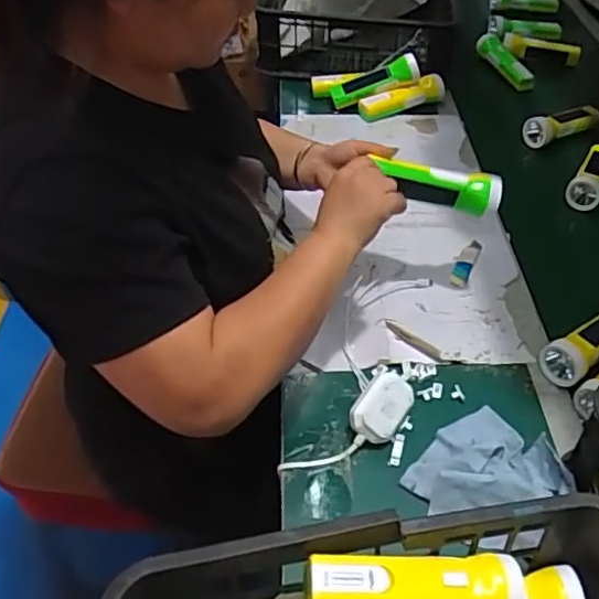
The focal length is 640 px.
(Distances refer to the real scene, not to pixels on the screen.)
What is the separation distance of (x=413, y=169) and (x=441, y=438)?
1.061ft

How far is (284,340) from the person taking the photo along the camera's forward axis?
0.60 meters

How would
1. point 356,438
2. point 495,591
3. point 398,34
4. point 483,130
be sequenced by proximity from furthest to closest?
point 483,130, point 398,34, point 356,438, point 495,591

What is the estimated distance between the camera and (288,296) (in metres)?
0.62

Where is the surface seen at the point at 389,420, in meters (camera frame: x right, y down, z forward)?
(0.100, 0.131, 0.696)

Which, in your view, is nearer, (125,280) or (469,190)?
(125,280)

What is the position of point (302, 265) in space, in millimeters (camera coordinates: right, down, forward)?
(5, -35, 650)

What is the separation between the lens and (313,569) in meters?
0.49

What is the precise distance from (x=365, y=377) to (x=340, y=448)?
0.11 metres

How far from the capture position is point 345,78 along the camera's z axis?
1.28 meters

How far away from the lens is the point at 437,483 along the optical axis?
65.9cm

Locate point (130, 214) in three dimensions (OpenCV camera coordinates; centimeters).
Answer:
(-14.3, -7.4, 57.1)

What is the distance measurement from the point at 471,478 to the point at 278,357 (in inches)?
9.15

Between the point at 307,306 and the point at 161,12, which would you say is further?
the point at 307,306

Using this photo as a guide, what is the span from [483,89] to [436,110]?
0.691 feet

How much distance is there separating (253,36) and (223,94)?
693 millimetres

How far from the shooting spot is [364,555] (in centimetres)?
51.1

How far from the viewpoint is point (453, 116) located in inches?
48.36

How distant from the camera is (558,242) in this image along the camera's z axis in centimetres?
99.4

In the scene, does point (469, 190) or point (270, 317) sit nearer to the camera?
point (270, 317)

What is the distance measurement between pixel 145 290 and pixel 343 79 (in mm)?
873

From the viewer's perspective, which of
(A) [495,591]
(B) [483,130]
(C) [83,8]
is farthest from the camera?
(B) [483,130]

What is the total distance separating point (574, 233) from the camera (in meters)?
1.01
